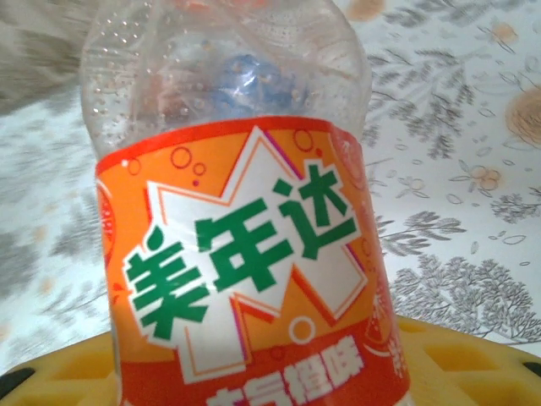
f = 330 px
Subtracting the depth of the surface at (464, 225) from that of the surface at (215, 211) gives -14.7 cm.
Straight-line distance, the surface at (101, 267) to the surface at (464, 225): 28.7 cm.
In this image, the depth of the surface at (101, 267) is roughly 29.1 cm.
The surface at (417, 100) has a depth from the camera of 23.5 cm.
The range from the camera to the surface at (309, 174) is 5.9 cm.
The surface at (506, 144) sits 20.6 cm from the camera.
